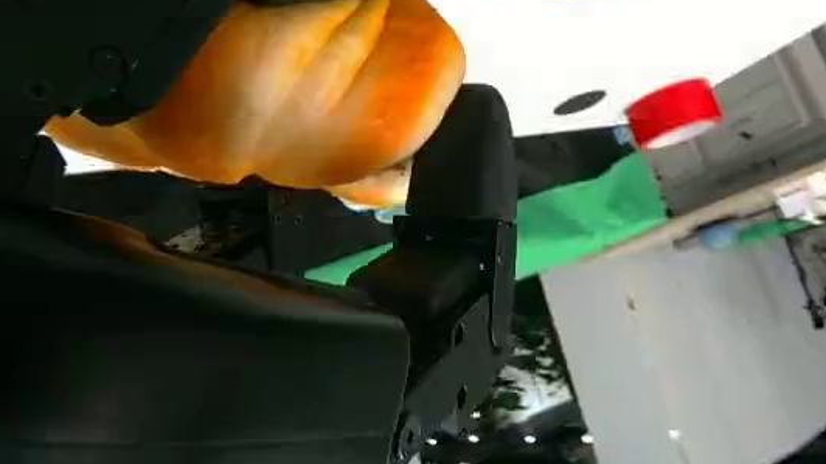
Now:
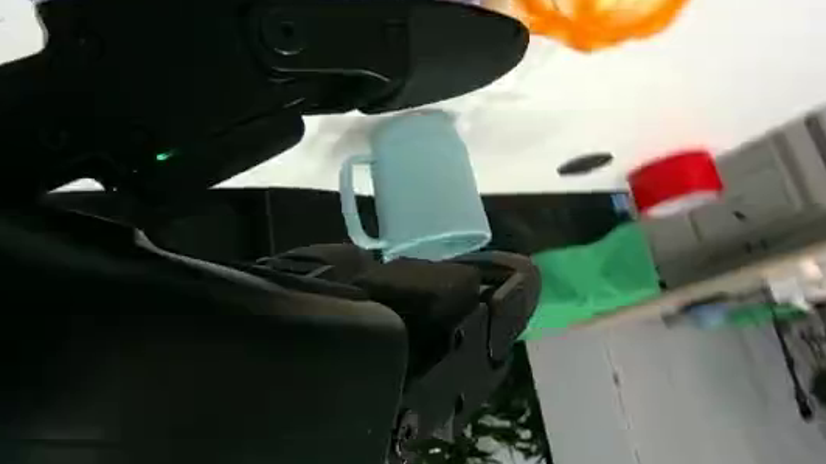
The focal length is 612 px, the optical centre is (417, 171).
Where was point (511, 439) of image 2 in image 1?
[532, 367]
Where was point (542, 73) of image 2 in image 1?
[520, 20]
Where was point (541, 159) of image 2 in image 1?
[533, 103]
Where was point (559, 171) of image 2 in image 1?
[556, 111]
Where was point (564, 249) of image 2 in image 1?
[569, 185]
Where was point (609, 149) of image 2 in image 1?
[602, 87]
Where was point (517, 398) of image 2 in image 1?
[535, 328]
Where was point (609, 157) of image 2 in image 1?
[603, 94]
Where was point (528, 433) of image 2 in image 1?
[549, 360]
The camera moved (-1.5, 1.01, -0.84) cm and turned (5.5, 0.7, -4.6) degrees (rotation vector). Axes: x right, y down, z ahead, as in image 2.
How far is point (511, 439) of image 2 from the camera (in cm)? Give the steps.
Match in image 1: (532, 367)
Lens distortion: small
With the camera's turn undone = (532, 367) rotated by (-5.5, -0.7, 4.6) degrees = (509, 442)
Parallax in y = 442 - 439 = 3 px, too small to triangulate
Depth ~ 410.7 cm
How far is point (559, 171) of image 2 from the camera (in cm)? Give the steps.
Match in image 1: (556, 111)
Lens distortion: small
With the camera's turn undone = (556, 111) rotated by (-5.5, -0.7, 4.6) degrees = (550, 181)
Parallax in y = 181 - 171 = 10 px
Pixels from centre = 181 - 171 = 10 px
Depth = (focal length * move down - pixels from centre * move ahead) / parallax = (612 * 1.01 - 10 * (-0.84)) / 10 = (618.12 - (-8.4)) / 10 = 626.52 / 10 = 62.7 cm
